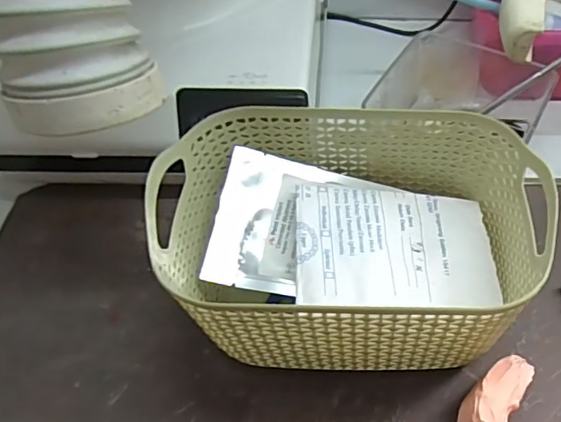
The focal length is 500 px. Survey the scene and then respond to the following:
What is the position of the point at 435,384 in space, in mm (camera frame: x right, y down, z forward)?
(81, 91, 243)

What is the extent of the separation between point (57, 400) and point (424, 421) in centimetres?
18.7

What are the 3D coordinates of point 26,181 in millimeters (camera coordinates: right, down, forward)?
(-154, -14, 363)

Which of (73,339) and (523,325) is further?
(73,339)

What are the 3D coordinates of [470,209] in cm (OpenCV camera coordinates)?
(10.9, -0.1, 27.1)

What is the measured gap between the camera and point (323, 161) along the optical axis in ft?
0.938

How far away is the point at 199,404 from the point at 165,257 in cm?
8.3

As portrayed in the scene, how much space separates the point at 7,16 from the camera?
217 mm

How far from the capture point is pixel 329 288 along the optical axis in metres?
0.232

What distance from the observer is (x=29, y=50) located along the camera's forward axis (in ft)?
0.722

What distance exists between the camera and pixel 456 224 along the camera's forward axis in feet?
0.869

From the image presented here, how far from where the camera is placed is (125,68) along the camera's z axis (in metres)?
0.233

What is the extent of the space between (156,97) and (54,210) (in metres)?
0.148

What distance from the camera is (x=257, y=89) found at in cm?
31.3

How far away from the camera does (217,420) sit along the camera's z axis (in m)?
0.252

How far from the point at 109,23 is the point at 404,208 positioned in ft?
0.510

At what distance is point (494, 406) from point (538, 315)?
80 mm

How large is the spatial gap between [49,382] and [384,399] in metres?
0.172

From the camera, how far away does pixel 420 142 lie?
0.269 m
